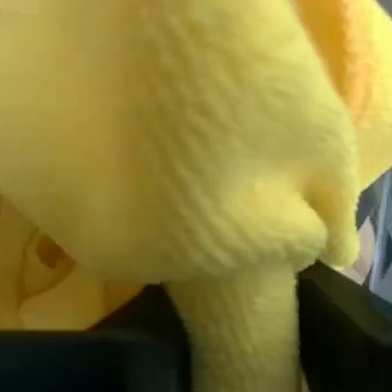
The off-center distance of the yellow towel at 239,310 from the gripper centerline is 0.6 cm to the left.
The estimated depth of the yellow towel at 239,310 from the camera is 7.0 cm.
